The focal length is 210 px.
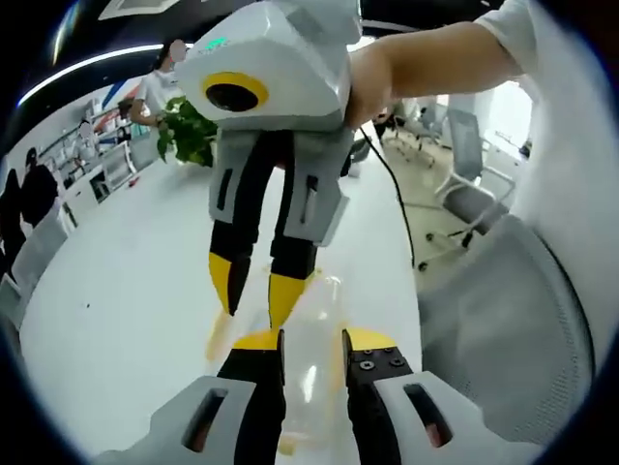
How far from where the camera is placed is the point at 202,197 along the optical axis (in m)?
0.47

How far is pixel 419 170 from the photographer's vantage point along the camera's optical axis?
8.170 ft

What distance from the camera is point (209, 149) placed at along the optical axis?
51.2 centimetres

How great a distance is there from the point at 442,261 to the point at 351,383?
1491 millimetres

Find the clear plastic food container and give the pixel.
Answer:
[314,325]

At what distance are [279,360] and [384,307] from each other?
0.700 ft

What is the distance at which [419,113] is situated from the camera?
2792 mm

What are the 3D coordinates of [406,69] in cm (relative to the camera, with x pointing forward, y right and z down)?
(11.2, 7.3, -13.0)

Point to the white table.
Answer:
[126, 291]

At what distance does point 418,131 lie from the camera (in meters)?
2.65

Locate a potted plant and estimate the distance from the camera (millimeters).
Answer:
[189,131], 443 millimeters

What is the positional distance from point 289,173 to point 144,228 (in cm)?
48.8

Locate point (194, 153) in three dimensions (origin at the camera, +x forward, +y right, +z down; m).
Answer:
(0.511, -0.362, -0.239)

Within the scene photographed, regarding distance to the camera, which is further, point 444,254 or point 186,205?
point 444,254

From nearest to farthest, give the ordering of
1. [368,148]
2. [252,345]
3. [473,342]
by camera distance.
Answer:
[252,345] < [473,342] < [368,148]

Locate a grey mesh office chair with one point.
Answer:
(503, 320)

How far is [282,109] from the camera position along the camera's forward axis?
0.07m

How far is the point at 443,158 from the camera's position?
9.932 feet

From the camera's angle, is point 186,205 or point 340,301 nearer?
point 340,301

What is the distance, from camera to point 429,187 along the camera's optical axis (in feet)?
6.99

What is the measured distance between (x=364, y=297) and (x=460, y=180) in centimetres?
88.4
